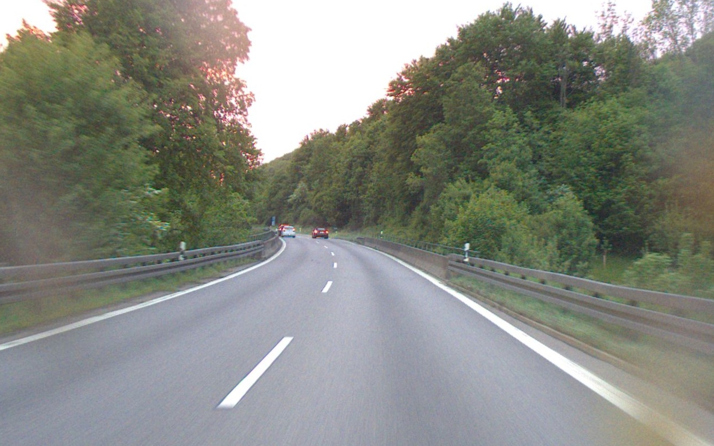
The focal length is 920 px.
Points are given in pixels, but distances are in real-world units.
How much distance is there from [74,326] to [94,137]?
11.6 m

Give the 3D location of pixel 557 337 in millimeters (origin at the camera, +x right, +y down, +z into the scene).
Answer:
(3316, 1813, 15021)

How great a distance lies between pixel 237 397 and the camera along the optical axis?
358 inches

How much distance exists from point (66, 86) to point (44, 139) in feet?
5.01

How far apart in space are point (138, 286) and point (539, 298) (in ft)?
36.5

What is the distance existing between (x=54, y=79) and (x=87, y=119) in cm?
133

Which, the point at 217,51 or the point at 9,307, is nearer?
the point at 9,307

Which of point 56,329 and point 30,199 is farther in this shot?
point 30,199

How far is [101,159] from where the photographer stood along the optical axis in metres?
26.4

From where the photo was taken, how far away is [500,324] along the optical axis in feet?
56.8

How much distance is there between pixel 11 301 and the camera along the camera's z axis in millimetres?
15398

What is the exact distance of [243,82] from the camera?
61834 millimetres

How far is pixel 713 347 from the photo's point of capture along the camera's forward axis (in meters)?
9.50

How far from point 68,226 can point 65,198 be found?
2.55m

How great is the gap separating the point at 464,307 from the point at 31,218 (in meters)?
13.8

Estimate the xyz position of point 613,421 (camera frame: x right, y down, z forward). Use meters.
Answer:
(2.25, 1.66, 7.93)

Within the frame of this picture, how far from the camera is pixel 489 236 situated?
66.2 m

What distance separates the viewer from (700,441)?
23.3 feet

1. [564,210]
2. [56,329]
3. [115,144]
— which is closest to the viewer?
[56,329]

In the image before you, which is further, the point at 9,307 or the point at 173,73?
the point at 173,73

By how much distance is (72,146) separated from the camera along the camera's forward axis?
2456 centimetres

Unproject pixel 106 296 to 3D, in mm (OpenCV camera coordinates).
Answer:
(-5651, 1582, 21232)

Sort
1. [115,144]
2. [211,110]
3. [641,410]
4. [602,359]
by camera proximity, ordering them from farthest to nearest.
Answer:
[211,110], [115,144], [602,359], [641,410]
